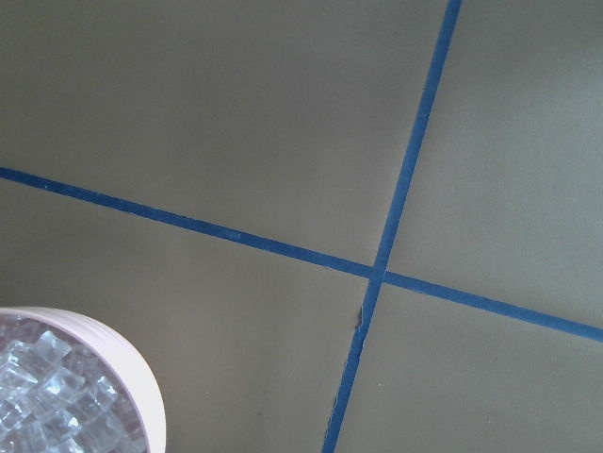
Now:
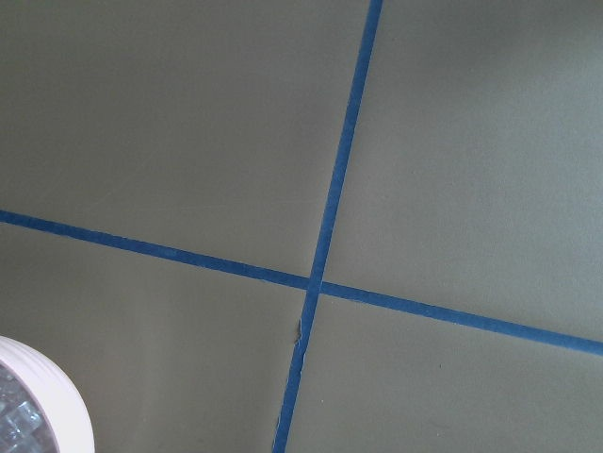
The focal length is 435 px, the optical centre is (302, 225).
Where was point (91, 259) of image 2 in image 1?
[157, 237]
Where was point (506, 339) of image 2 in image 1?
[565, 336]
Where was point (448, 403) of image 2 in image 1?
[502, 394]
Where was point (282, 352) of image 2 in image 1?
[342, 337]
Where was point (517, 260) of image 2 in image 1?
[585, 261]
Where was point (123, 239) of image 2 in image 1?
[188, 219]
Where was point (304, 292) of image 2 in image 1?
[367, 280]
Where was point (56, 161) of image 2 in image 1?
[120, 137]
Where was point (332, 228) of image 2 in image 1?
[398, 219]
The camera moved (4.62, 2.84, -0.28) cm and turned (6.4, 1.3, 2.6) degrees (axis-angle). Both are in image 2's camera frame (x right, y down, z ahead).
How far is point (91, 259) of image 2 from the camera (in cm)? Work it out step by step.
Same point in image 1: (157, 237)
Lens distortion: small
Without the rotation = (157, 237) rotated by (-6.4, -1.3, -2.6) degrees = (146, 293)
Shift in x = 146 - 91 = 55 px
Pixels from centre = 146 - 302 = -156 px
Depth = (focal length * move right - pixels from centre * move ahead) / shift = (435 * 4.62 - (-156) * (-0.28)) / 55 = (2009.7 - 43.68) / 55 = 1966.02 / 55 = 35.7 cm
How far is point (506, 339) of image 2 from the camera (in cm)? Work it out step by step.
Same point in image 1: (565, 336)
Lens distortion: small
Without the rotation = (565, 336) rotated by (-6.4, -1.3, -2.6) degrees = (566, 375)
Shift in x = 566 - 506 = 60 px
Pixels from centre = 566 - 302 = 264 px
Depth = (focal length * move right - pixels from centre * move ahead) / shift = (435 * 4.62 - 264 * (-0.28)) / 60 = (2009.7 - (-73.92)) / 60 = 2083.62 / 60 = 34.7 cm
